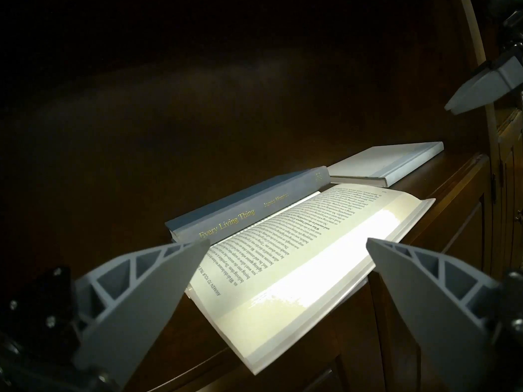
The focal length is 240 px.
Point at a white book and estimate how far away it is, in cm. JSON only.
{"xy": [272, 279], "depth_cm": 17.9}
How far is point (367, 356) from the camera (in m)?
0.239
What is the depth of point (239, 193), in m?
0.439
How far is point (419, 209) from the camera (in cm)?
24.1
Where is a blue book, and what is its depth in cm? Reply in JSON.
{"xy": [235, 212], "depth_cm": 30.8}
